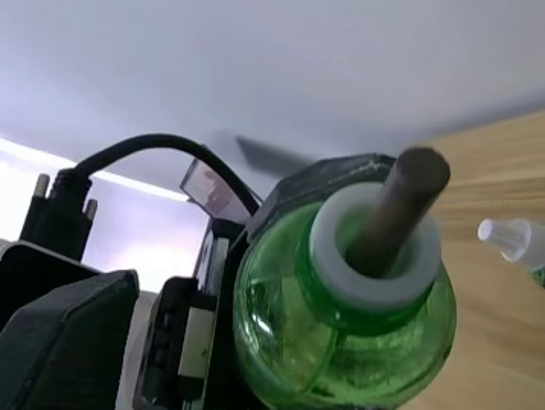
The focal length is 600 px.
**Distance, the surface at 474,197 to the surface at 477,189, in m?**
0.008 meters

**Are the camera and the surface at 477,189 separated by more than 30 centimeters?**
yes

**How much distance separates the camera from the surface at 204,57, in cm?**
62.4 centimeters

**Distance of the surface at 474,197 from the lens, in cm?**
53.5 centimeters

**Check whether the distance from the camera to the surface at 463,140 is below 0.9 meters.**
yes

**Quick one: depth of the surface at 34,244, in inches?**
7.2 inches

